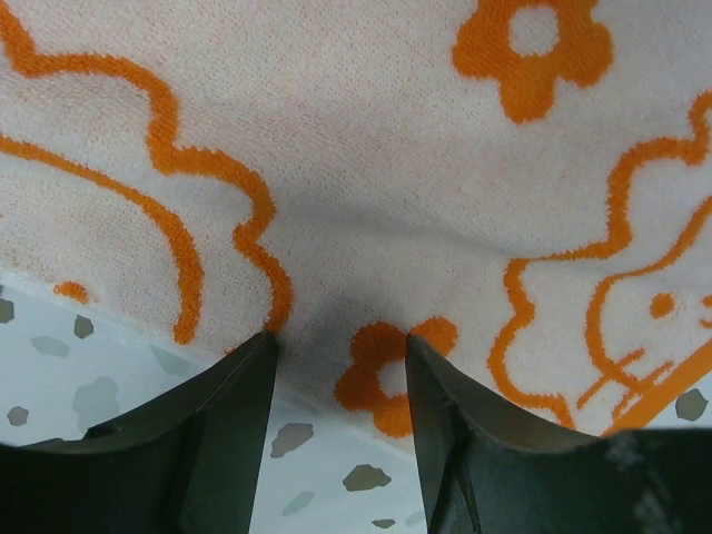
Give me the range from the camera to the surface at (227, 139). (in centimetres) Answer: 12.6 centimetres.
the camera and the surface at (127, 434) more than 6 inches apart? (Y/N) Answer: N.
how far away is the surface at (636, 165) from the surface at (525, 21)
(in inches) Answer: 2.5 inches.
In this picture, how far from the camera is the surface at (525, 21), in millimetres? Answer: 125 millimetres.
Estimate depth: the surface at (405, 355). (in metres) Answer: 0.146 metres.
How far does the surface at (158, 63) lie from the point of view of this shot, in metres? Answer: 0.117 metres.
